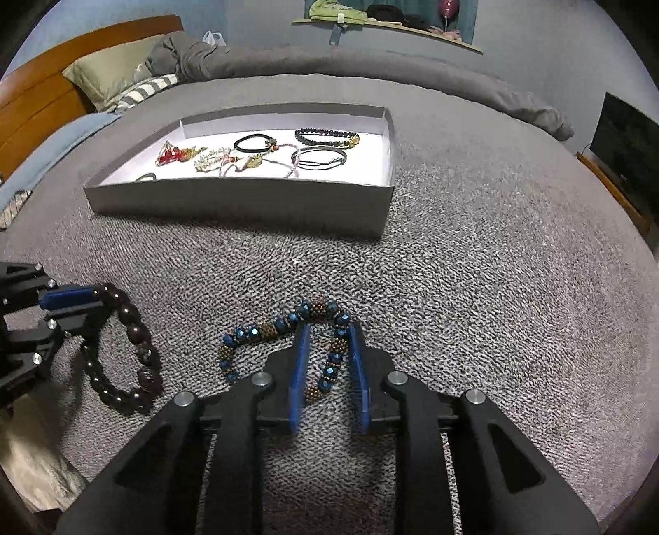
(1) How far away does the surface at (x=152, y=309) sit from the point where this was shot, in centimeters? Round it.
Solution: 12 centimeters.
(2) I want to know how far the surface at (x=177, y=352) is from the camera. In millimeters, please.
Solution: It's 112 millimeters away.
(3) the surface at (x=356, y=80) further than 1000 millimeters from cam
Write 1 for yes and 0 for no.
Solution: 0
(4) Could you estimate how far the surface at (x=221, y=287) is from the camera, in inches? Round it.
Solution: 5 inches from the camera.
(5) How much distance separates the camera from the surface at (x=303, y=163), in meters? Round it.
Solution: 0.21 meters, roughly.
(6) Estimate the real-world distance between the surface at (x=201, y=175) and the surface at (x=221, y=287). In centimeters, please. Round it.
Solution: About 14 centimeters, straight-line.
